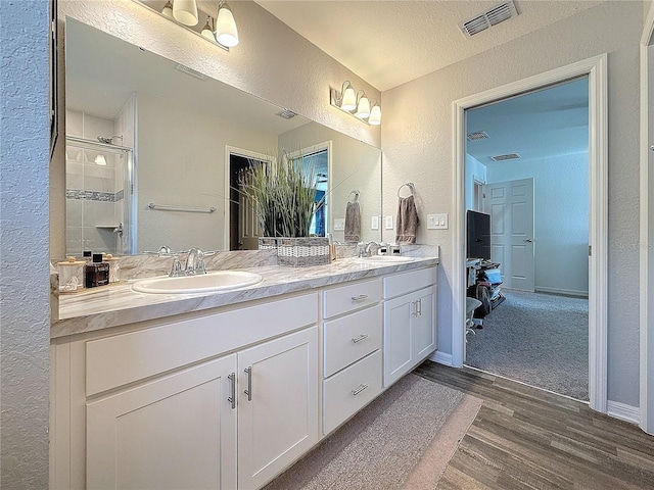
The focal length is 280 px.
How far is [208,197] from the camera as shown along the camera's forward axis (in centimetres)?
148

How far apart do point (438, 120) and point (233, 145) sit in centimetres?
157

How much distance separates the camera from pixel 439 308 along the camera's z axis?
7.25 feet

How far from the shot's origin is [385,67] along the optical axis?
2.18m

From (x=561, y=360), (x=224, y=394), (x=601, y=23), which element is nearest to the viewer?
(x=224, y=394)

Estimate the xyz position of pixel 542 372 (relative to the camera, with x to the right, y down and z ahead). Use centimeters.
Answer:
(154, 91, 204)

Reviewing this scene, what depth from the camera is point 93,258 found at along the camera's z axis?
104 centimetres

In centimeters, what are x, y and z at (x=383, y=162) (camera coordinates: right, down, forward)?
(51, -73, 254)

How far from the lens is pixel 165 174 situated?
133 cm

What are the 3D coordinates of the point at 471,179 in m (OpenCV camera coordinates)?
(2.33, -1.06, 4.59)

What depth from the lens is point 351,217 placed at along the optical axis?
2.36 metres

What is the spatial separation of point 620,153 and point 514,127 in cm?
236

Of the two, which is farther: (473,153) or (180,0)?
(473,153)

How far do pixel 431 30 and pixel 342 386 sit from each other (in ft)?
7.06

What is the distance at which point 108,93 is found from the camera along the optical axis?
117 cm

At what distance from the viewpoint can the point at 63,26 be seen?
1.03 meters

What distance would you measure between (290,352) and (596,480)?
135 centimetres

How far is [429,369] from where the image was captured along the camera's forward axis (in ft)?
6.91

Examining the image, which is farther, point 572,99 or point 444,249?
point 572,99

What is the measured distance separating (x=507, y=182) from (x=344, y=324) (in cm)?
506

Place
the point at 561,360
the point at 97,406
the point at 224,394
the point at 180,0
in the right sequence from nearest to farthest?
the point at 97,406
the point at 224,394
the point at 180,0
the point at 561,360

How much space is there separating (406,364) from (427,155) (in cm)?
156

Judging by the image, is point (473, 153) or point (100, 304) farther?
point (473, 153)
